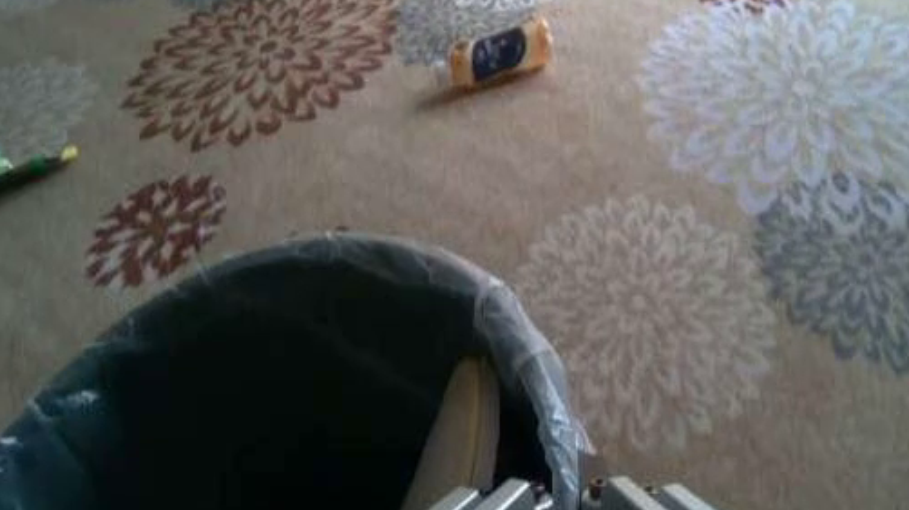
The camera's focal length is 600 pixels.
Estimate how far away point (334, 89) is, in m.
1.142
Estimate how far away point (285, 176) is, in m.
0.990
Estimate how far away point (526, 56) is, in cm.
109.1
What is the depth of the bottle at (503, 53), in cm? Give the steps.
Actual size ≈ 19.3 cm
Opposite edges: (449, 71), (551, 38)
Size in the image = sqrt((551 - 449)^2 + (71 - 38)^2) = 107 px
Distance from the camera = focal length * actual size / size in the image = 600 * 19.3 / 107 = 108.2 cm
